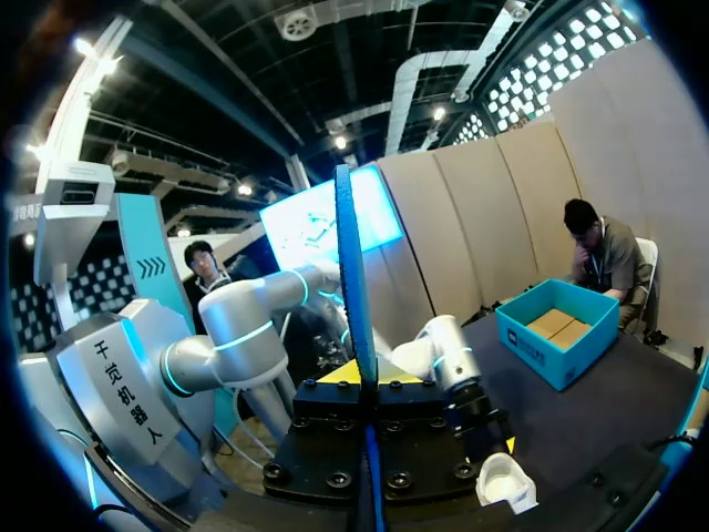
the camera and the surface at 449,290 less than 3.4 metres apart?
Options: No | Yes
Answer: Yes
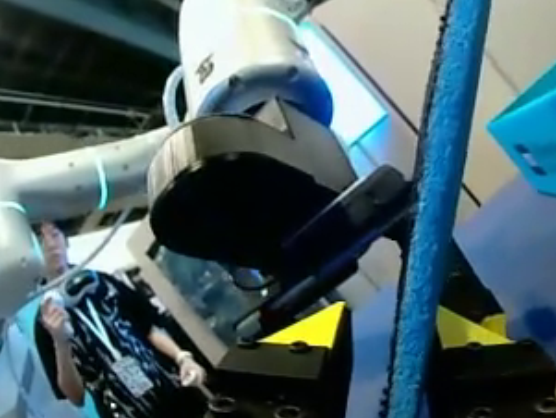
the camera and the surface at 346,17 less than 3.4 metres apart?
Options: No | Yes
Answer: Yes
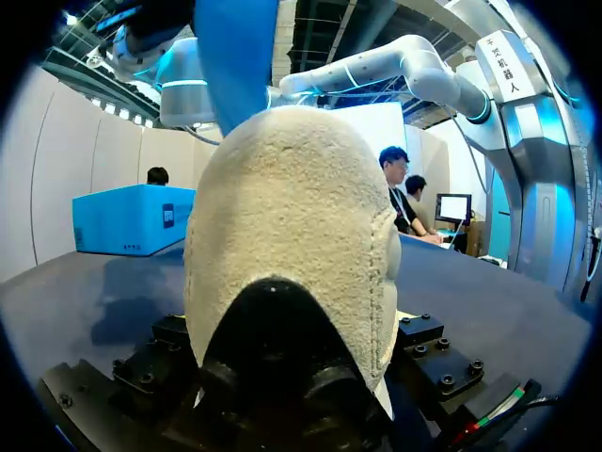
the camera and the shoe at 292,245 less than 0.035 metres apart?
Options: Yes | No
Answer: No
